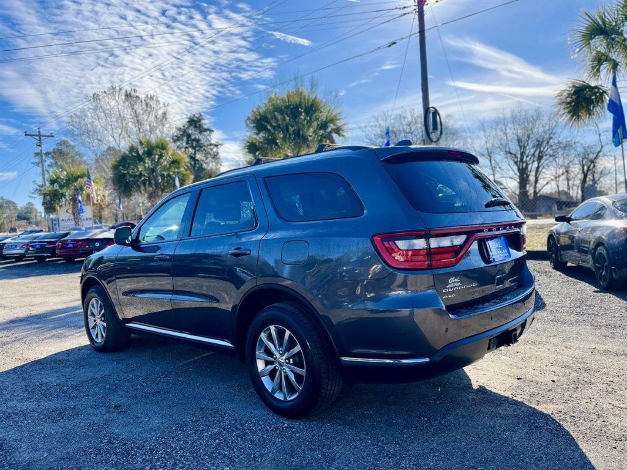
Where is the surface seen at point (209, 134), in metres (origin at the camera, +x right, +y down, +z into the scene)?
(-12.77, -12.29, 56.78)

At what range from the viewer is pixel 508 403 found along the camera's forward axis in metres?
3.43

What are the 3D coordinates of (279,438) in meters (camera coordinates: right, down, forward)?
(-0.22, 1.35, 3.08)

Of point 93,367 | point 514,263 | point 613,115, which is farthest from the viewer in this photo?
point 613,115

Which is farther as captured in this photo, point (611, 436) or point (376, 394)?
point (376, 394)

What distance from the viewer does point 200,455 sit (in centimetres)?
291

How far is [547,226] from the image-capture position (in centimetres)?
1748

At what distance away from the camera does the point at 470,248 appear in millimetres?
3004

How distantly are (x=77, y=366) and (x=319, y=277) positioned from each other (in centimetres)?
335

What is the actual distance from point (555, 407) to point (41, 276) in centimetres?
1592

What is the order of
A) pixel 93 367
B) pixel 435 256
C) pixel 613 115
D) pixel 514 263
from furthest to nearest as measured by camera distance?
pixel 613 115, pixel 93 367, pixel 514 263, pixel 435 256

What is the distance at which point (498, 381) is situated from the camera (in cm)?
386

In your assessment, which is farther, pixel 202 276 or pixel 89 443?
pixel 202 276

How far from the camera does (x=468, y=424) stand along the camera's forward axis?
10.3 ft

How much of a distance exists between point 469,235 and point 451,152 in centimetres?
81

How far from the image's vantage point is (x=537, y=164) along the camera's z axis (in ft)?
139

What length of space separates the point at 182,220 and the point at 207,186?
16.6 inches

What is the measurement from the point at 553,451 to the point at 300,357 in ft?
5.41

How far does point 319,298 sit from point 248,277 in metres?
0.69

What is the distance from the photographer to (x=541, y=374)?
3.95 m

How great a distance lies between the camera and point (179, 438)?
10.3 feet

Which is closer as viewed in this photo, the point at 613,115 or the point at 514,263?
the point at 514,263

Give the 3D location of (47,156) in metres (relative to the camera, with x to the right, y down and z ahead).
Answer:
(-31.95, -9.43, 55.62)
